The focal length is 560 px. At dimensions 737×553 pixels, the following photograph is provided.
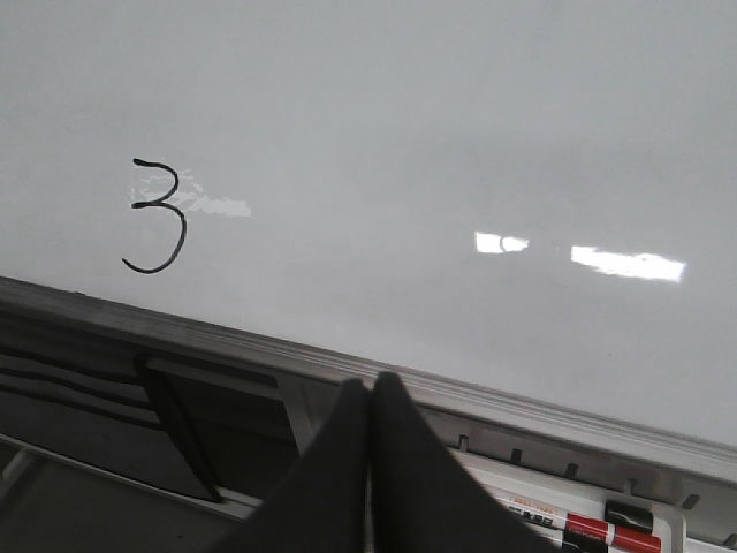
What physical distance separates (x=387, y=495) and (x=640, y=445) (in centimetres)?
27.3

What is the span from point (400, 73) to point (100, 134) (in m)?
0.21

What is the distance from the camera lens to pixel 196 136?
1.185ft

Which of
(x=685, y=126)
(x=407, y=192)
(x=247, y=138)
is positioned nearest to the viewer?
(x=685, y=126)

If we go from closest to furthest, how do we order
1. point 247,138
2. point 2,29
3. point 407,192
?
point 407,192 < point 247,138 < point 2,29

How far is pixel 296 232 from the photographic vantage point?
1.144ft

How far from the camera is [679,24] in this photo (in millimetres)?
274

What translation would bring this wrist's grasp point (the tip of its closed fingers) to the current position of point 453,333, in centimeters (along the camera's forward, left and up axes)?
(21.1, -4.6, -0.8)

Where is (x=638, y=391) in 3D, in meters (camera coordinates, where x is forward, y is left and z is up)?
(0.303, -0.142, -0.067)

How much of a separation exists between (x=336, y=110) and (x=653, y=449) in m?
0.26

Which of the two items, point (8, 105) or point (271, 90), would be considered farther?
point (8, 105)

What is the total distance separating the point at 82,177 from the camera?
1.280 ft

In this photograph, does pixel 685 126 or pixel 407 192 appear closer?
pixel 685 126

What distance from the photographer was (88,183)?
0.39m

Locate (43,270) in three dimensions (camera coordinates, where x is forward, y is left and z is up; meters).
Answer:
(0.409, 0.237, -0.004)

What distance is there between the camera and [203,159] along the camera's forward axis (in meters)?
0.36

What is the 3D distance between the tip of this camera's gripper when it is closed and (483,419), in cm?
22.2

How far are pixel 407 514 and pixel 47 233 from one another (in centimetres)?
41.3

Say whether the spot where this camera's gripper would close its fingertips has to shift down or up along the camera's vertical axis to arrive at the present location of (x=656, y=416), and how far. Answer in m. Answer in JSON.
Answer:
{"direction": "down", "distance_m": 0.049}

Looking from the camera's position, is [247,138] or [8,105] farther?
[8,105]

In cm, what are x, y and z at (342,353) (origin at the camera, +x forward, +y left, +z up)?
(35.0, 1.9, -5.5)

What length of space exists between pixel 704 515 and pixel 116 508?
1137mm

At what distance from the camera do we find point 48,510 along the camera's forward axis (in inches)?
46.51

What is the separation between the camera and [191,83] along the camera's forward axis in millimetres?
358

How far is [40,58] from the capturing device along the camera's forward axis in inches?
15.34

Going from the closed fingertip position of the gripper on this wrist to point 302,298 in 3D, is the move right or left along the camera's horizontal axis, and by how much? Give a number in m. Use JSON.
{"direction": "left", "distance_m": 0.045}

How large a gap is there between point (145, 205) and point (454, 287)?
0.696 ft
